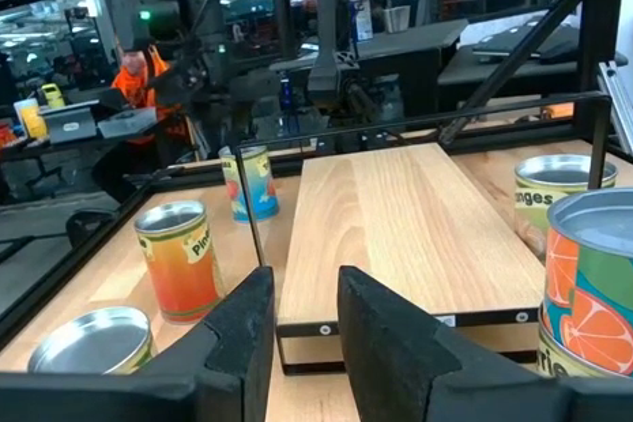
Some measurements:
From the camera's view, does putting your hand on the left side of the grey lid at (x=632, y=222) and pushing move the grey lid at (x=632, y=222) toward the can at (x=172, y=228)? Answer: no
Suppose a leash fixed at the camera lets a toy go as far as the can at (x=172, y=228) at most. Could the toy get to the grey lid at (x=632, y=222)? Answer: yes
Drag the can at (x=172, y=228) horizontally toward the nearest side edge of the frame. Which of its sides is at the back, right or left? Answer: right
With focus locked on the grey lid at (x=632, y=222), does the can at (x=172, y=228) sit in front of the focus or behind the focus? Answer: behind the focus
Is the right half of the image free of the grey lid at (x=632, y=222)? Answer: no
